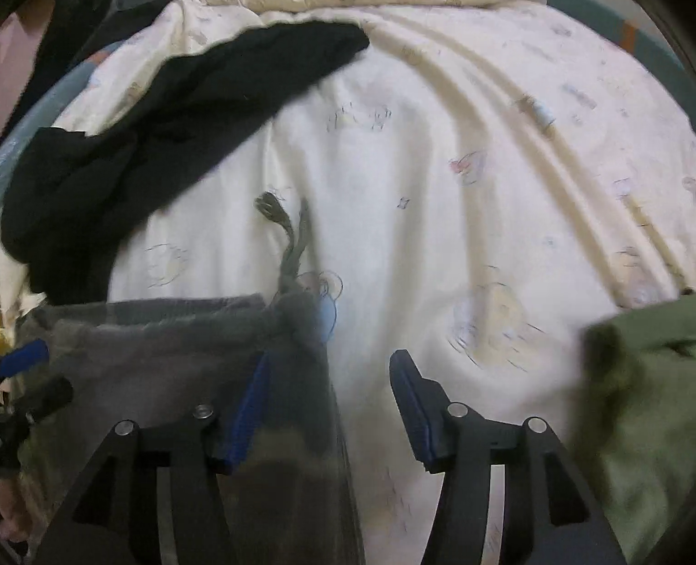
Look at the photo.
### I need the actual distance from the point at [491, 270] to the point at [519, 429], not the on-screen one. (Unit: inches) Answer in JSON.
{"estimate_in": 3.9}

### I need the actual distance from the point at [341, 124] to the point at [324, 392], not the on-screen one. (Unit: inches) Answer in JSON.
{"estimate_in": 8.2}

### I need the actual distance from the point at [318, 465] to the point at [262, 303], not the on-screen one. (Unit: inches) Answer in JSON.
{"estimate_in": 3.9}

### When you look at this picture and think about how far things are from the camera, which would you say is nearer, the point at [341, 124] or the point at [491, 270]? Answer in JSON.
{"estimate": "point at [491, 270]"}

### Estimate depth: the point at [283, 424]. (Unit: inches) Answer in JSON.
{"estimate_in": 5.0}

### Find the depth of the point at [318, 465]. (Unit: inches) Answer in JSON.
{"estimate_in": 4.7}

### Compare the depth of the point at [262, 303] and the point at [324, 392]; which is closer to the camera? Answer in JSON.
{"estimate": "point at [324, 392]"}

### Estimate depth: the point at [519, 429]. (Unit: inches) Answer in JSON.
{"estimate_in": 2.8}

